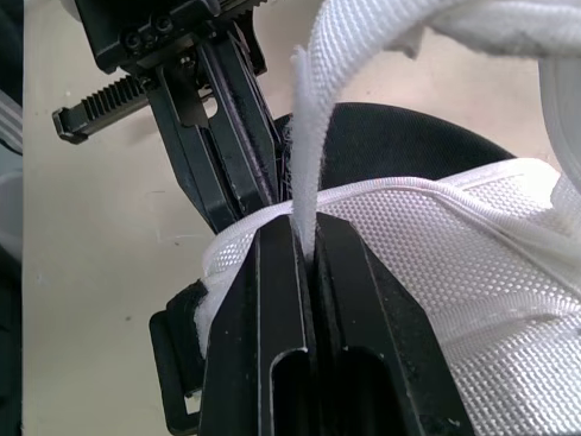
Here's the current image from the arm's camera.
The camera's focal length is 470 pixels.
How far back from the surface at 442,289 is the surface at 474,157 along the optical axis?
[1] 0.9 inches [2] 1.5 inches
[2]
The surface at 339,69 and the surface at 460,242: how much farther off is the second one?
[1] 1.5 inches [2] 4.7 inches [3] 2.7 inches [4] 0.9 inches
[1]
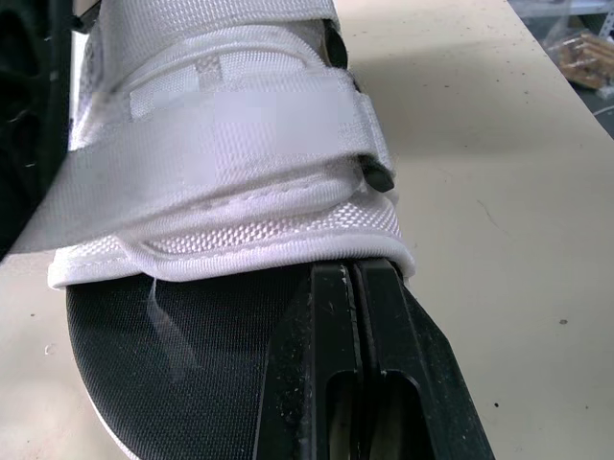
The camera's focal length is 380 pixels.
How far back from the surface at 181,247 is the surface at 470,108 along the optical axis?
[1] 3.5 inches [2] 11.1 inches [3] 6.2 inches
[1]
